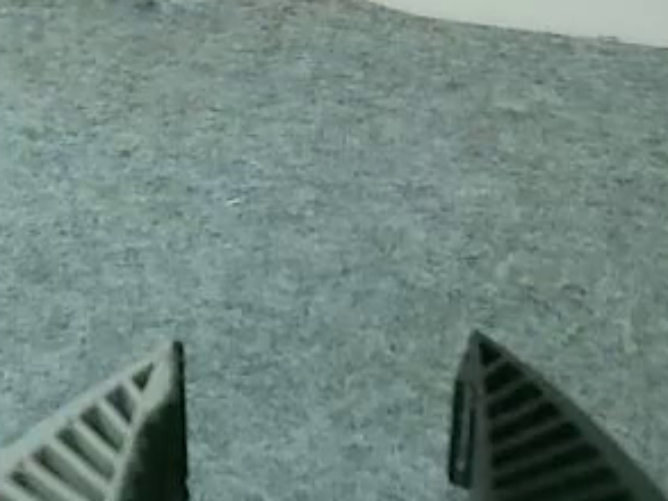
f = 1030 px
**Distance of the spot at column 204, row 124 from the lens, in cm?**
38.0 cm from the camera.

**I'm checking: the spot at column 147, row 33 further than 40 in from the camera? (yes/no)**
no

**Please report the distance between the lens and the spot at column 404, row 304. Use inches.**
Approximately 12.3 in.

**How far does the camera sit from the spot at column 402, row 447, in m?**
Its depth is about 0.272 m.

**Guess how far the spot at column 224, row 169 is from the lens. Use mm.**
Close to 360 mm.

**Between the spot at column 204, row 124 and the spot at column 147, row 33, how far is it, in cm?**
approx 7.5 cm

